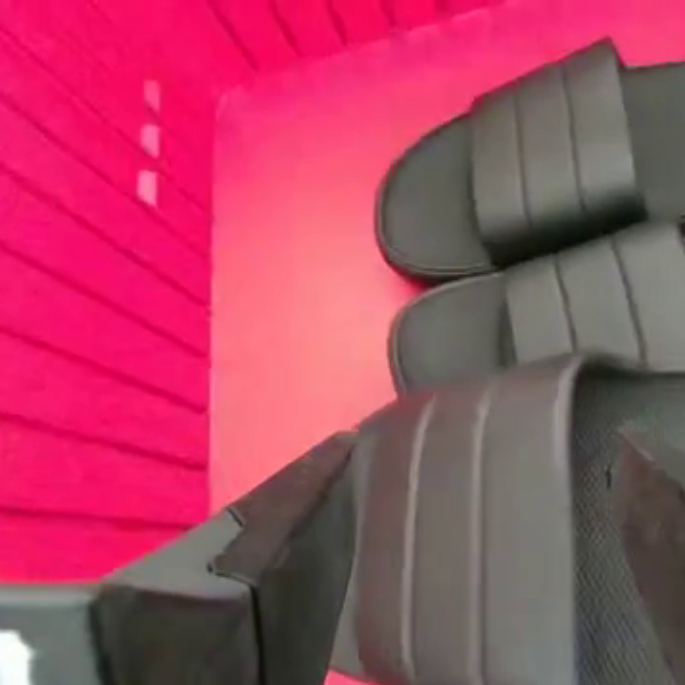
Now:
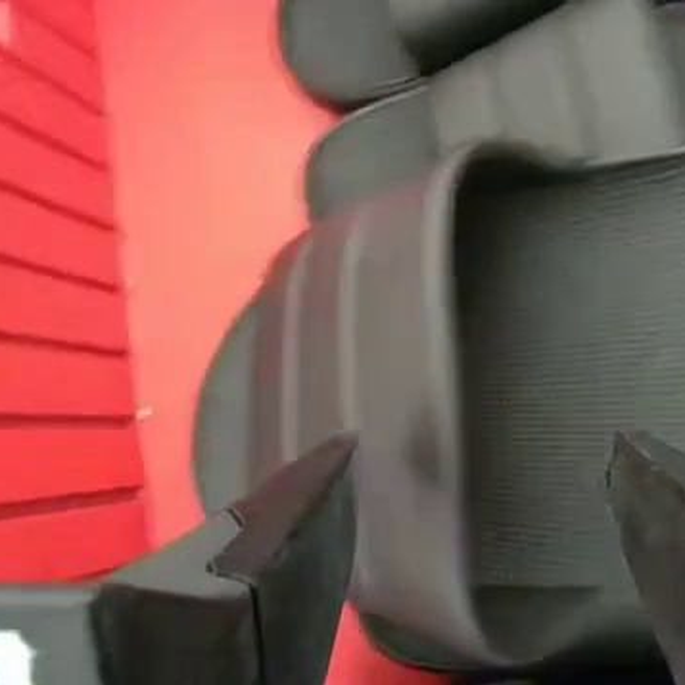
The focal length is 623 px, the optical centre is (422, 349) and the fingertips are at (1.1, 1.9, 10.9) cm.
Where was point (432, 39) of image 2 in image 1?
[509, 240]
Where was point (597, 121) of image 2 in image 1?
[646, 326]
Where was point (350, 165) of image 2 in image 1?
[431, 330]
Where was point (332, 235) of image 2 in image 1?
[461, 399]
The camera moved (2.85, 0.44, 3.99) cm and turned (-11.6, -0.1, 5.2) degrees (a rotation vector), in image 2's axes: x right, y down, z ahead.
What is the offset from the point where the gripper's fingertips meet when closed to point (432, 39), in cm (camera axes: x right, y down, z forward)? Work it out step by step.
Match in image 1: (509, 240)
Lens distortion: small
Corrected for the turn = (509, 240) rotated by (11.6, 0.1, -5.2) degrees = (499, 95)
Disparity in x = 499 - 432 = 67 px
Pixels from centre = 499 - 422 = 77 px
Depth = (focal length * move right - pixels from centre * move ahead) / disparity = (623 * 2.85 - 77 * 3.99) / 67 = (1775.55 - 307.23) / 67 = 1468.32 / 67 = 21.9 cm
Right of the camera = (x - centre x) * depth / focal length = (432 - 422) * 21.9 / 623 = 0.4 cm
Down from the camera = (y - centre y) * depth / focal length = (39 - 349) * 21.9 / 623 = -10.9 cm
Offset = (right, down, depth) - fingertips = (0.4, -10.9, 21.9) - (1.1, 1.9, 10.9) = (-0.7, -12.8, 11.0) cm
Between the fingers? no
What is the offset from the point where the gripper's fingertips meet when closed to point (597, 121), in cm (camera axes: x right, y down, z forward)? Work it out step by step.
Match in image 1: (646, 326)
Lens distortion: small
Corrected for the turn = (646, 326) rotated by (11.6, 0.1, -5.2) degrees = (645, 176)
Disparity in y = 176 - 121 = 55 px
Pixels from centre = 176 - 349 = -173 px
Depth = (focal length * move down - pixels from centre * move ahead) / disparity = (623 * 0.44 - (-173) * 3.99) / 55 = (274.12 - (-690.27)) / 55 = 964.39 / 55 = 17.5 cm
Right of the camera = (x - centre x) * depth / focal length = (597 - 422) * 17.5 / 623 = 4.9 cm
Down from the camera = (y - centre y) * depth / focal length = (121 - 349) * 17.5 / 623 = -6.4 cm
Offset = (right, down, depth) - fingertips = (4.9, -6.4, 17.5) - (1.1, 1.9, 10.9) = (3.8, -8.3, 6.6) cm
Between the fingers? no
